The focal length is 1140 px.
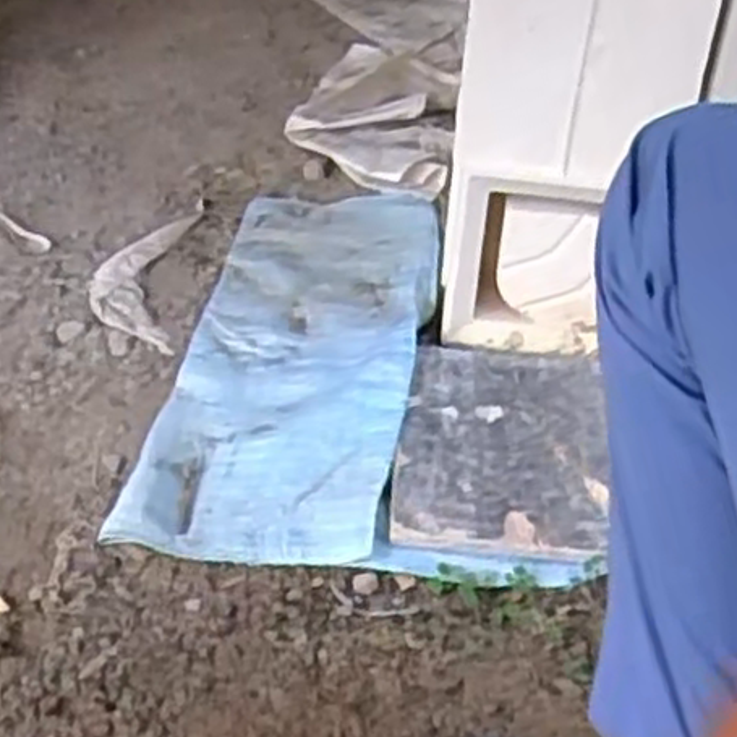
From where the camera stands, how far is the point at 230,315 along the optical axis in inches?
46.78

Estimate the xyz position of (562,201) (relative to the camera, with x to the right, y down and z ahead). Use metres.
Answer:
(0.185, -0.158, 1.074)

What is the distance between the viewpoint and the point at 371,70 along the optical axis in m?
1.794

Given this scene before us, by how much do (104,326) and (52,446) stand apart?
6.89 inches

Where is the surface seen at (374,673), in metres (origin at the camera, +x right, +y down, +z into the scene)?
(0.005, 0.223, 0.865)

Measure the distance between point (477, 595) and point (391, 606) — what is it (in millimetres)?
70

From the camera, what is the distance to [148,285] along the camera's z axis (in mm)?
1224

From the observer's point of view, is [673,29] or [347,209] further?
[347,209]

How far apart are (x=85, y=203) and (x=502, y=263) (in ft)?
1.780

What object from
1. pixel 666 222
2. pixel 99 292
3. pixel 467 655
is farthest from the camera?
pixel 99 292

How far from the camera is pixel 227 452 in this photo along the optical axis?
1.025 metres

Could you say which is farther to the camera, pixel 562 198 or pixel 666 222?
pixel 562 198

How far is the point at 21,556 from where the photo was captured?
925 millimetres

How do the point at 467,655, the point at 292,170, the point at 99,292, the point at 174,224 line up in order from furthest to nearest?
the point at 292,170 > the point at 174,224 > the point at 99,292 > the point at 467,655

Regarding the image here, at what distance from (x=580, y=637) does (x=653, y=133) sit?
436mm

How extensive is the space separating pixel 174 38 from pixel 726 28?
3.510 ft

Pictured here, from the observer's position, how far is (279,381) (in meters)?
1.096

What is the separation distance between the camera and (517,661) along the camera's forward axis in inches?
34.64

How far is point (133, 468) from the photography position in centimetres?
101.7

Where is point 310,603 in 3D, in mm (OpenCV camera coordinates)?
(-46, 183, 916)

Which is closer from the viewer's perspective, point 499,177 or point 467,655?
point 467,655

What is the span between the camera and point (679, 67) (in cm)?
101.5

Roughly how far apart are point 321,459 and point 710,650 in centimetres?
47.8
